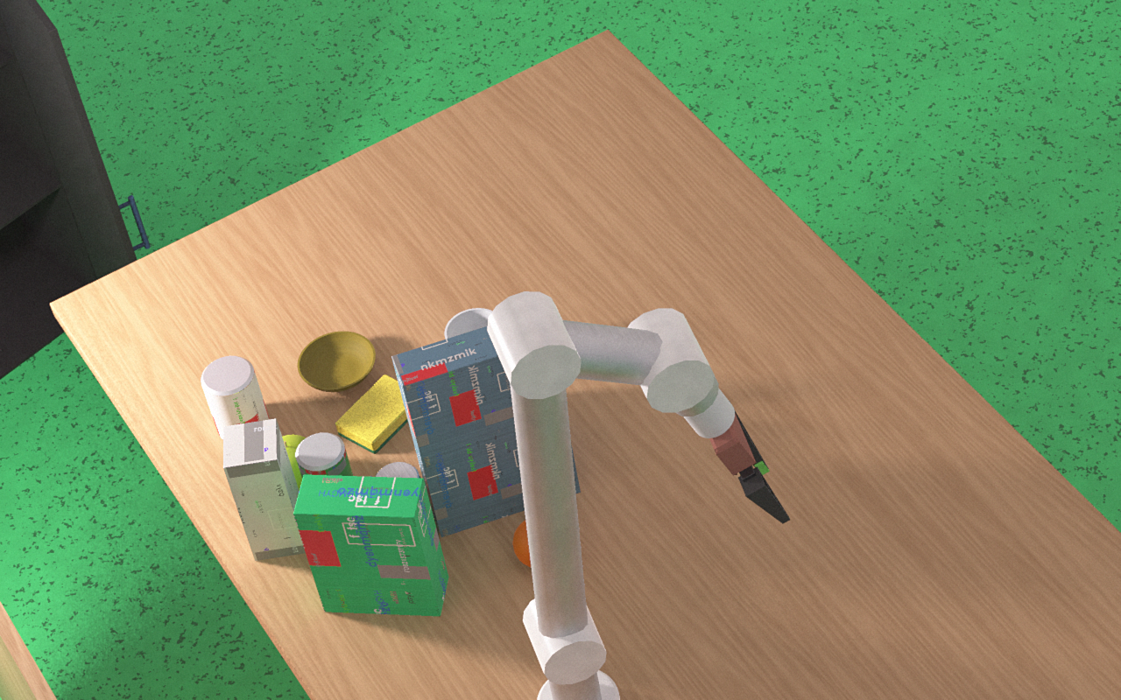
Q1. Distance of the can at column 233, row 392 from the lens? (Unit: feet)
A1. 11.7

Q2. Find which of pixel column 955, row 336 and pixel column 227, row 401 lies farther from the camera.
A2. pixel column 955, row 336

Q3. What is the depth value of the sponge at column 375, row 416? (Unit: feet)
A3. 11.9

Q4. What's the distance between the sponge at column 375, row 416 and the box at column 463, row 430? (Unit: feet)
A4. 1.0

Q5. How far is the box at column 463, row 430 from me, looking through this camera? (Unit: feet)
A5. 11.0

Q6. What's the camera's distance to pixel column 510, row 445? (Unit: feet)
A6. 11.2

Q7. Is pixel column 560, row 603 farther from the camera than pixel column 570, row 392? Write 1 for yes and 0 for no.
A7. 0

